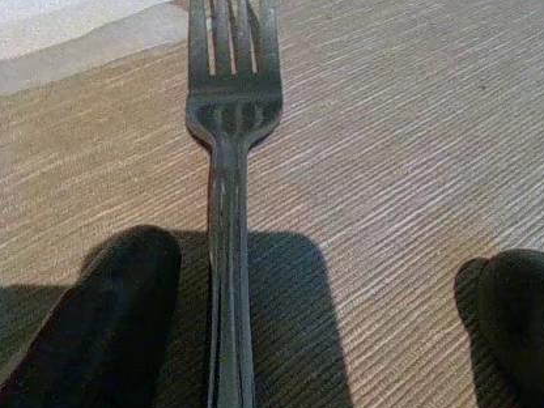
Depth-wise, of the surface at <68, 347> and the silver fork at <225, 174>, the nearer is the surface at <68, 347>.
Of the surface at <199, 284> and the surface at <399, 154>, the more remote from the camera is the surface at <399, 154>.
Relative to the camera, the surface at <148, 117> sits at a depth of 144 mm.
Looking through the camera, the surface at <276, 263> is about 111 mm away.
